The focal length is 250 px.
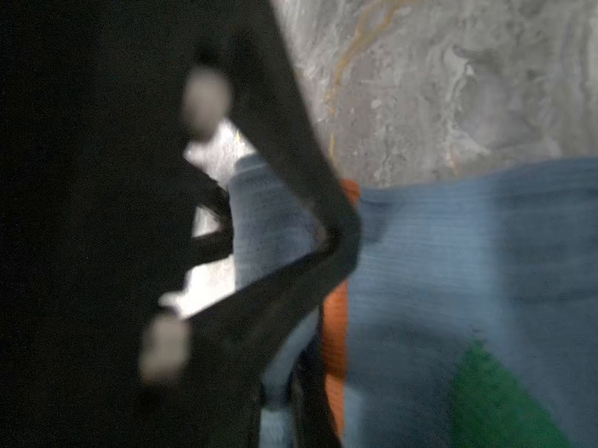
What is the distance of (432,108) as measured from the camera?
0.300 ft

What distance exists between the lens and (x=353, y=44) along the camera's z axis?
101 millimetres

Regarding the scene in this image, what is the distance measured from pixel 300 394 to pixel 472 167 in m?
0.084

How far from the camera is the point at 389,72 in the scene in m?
0.097

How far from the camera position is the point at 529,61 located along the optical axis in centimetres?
8.4

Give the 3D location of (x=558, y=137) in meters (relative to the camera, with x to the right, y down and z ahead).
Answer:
(0.075, -0.024, 0.081)

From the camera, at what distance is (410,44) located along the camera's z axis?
0.094 m

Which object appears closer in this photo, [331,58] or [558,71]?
[558,71]

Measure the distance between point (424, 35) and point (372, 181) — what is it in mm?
51

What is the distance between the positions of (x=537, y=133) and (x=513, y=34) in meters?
0.030

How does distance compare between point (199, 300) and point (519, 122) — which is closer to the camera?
point (519, 122)

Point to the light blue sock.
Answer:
[471,252]

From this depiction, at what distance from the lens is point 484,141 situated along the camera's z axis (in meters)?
0.086

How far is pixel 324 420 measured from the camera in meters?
0.065

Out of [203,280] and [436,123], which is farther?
[203,280]

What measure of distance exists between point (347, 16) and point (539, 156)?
81 millimetres

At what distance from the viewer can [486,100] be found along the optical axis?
8.7 centimetres

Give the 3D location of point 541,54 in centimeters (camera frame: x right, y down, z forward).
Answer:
(7.2, -4.8, 8.3)
